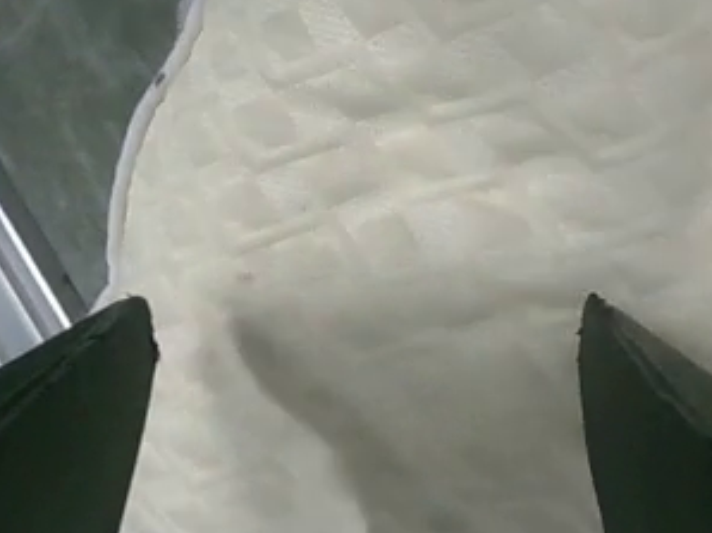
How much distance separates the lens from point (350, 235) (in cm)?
15.4

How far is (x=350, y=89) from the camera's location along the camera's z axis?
0.145 meters

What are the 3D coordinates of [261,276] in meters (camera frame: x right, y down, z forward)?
(-0.016, 0.001, 0.163)

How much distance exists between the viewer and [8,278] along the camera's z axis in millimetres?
351

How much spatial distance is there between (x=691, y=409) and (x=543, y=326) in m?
0.051

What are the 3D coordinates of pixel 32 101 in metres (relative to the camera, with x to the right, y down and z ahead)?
(-0.109, -0.056, 0.319)

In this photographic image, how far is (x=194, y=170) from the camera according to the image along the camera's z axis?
0.533 feet

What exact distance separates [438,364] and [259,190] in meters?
0.042

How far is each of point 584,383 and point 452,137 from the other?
0.042 m

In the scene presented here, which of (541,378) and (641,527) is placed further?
(541,378)

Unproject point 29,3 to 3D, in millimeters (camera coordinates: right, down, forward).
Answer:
(-107, -86, 306)

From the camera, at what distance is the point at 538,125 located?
137 millimetres

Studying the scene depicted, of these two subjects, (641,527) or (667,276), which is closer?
(641,527)

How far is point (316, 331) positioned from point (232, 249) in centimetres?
2.0

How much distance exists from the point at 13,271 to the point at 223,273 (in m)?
0.209

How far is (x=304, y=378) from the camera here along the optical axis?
16.7 cm

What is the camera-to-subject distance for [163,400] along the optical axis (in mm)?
180

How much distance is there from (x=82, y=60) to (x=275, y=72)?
173 mm

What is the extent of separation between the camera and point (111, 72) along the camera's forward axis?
29.7cm

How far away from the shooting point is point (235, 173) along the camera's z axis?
0.520 feet
